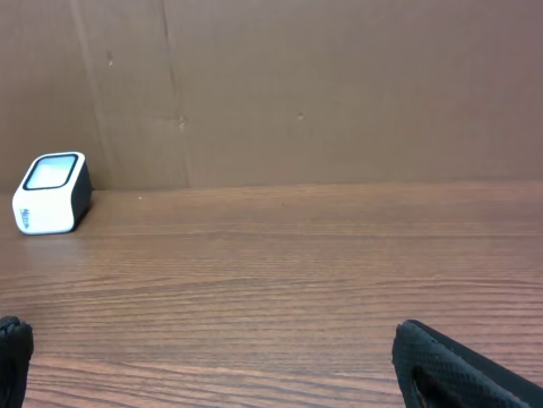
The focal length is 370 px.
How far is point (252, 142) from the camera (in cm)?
60.9
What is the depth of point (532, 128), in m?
0.532
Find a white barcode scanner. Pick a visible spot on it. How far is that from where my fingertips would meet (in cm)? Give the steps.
Where the fingertips would meet: at (218, 337), depth ≈ 9.5 cm
White barcode scanner: at (50, 202), depth ≈ 53.2 cm
Forward = object depth - fingertip depth = 53.2 - 9.5 = 43.7 cm
Right of the fingertips ≈ -24.6 cm
Down from the fingertips ≈ -3.5 cm
Distance = sqrt(forward^2 + right^2 + down^2) = sqrt(43.7^2 + (-24.6)^2 + (-3.5)^2) = 50.3 cm
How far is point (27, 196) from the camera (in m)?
0.535
